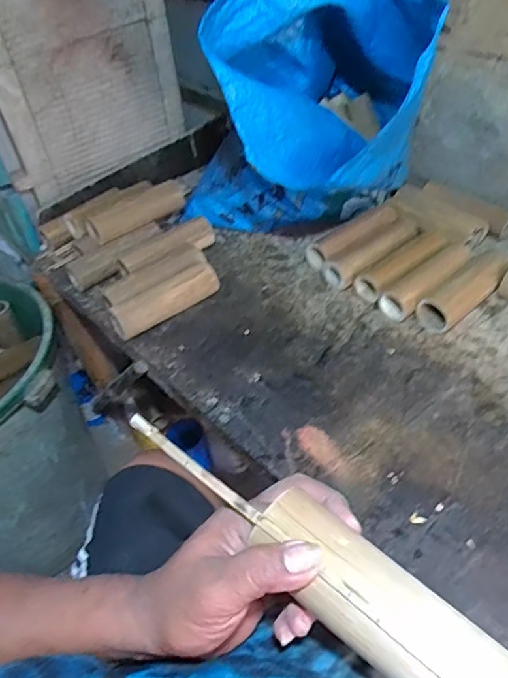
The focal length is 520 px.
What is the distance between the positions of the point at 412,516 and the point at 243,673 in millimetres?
337

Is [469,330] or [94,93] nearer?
[469,330]

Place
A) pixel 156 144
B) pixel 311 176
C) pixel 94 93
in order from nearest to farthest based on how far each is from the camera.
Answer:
pixel 311 176 → pixel 94 93 → pixel 156 144

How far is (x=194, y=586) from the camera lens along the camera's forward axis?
0.280 m

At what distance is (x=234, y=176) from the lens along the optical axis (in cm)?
97.0

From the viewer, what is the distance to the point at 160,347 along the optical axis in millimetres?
820

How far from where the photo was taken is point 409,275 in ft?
2.703

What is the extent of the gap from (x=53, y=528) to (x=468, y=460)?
2.615ft

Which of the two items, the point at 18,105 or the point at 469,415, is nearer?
the point at 469,415

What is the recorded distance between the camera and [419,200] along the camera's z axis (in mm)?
998

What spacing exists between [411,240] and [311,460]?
17.48 inches

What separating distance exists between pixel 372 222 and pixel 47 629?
796 millimetres

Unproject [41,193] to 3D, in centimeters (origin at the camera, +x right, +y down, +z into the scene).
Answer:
(-42.5, -29.2, 104.0)

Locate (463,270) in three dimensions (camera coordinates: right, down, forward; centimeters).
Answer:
(32.9, -10.7, 81.6)

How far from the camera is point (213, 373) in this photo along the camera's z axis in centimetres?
76.8

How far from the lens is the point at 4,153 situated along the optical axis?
3.311 feet

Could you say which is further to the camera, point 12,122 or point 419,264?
point 12,122

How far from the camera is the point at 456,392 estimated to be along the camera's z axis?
0.707m

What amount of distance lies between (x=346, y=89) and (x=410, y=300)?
21.17 inches

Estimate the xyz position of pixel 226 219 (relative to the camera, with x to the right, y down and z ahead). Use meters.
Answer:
(-0.055, -0.235, 1.024)

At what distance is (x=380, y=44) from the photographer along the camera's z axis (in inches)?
32.62

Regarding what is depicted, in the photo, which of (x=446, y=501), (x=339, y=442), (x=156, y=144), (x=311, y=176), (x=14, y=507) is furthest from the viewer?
(x=156, y=144)

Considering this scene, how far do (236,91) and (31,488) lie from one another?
2.397 ft
